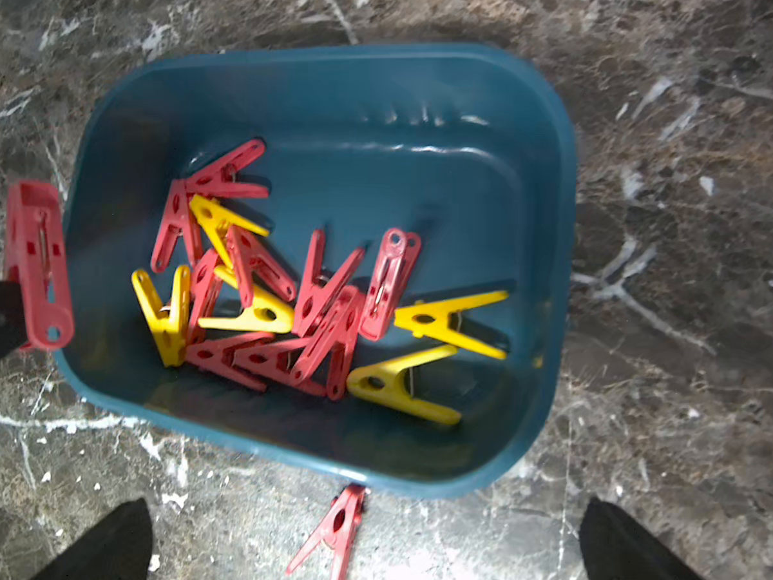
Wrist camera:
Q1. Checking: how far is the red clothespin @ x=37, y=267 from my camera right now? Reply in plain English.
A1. From the viewpoint of this photo, the red clothespin @ x=37, y=267 is 14.6cm away.

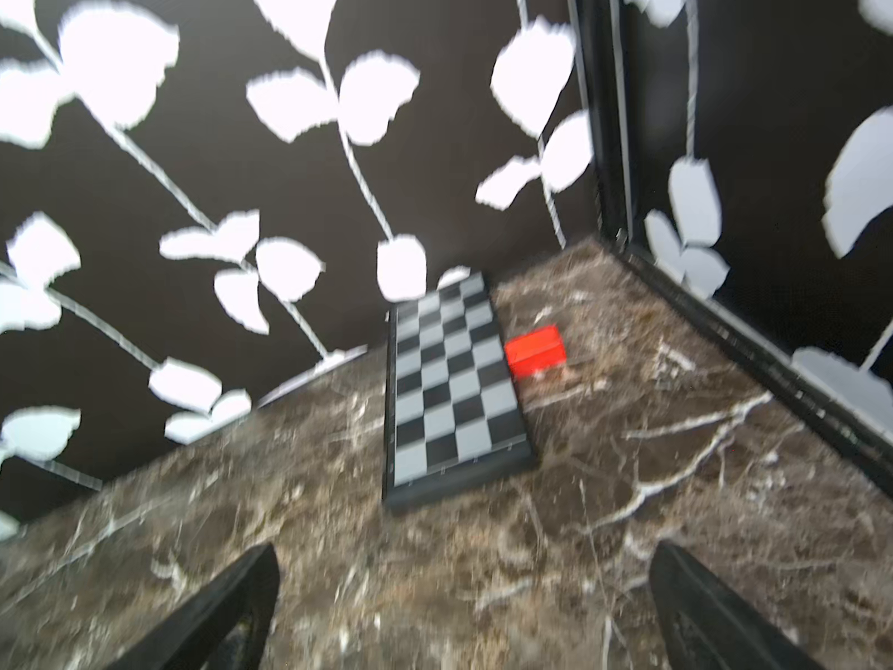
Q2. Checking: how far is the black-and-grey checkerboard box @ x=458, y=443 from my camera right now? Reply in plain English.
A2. From the viewpoint of this photo, the black-and-grey checkerboard box @ x=458, y=443 is 35.1cm away.

